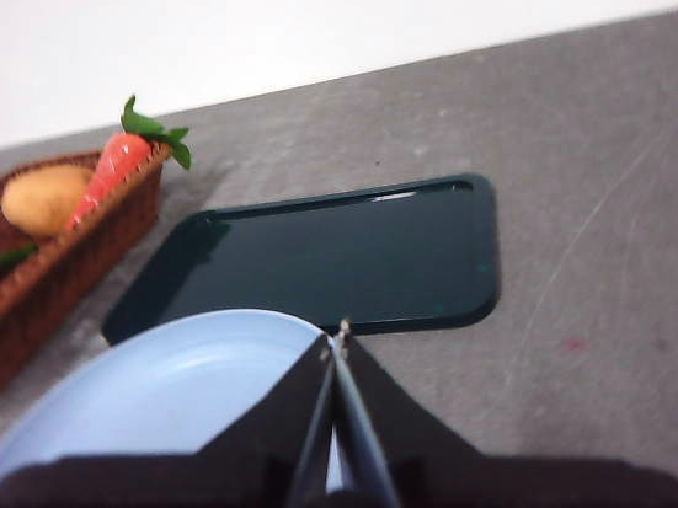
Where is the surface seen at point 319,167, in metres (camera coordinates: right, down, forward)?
(-0.019, -0.081, 0.519)

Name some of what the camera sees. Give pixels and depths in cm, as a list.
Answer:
- dark tray [325, 256]: 38.8 cm
- blue plate [154, 404]: 31.0 cm

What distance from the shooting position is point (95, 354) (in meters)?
0.371

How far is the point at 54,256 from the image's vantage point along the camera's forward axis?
375mm

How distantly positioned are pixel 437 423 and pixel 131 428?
25.4 centimetres

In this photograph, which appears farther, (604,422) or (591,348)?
(591,348)

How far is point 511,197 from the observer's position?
0.394 m

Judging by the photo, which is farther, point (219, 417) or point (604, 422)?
point (219, 417)

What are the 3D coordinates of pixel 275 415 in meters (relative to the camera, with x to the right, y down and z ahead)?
(-0.010, 0.026, 0.091)

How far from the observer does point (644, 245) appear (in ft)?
1.042

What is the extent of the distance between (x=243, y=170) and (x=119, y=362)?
0.288 metres

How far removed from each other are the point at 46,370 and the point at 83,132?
22.10 inches

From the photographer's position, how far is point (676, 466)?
0.703 ft

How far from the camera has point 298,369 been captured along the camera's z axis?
10.8 centimetres

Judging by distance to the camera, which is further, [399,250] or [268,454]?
[399,250]

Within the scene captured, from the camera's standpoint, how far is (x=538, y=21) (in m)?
0.642

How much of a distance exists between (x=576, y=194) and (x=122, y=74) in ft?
2.114

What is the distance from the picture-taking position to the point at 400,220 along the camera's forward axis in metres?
0.400
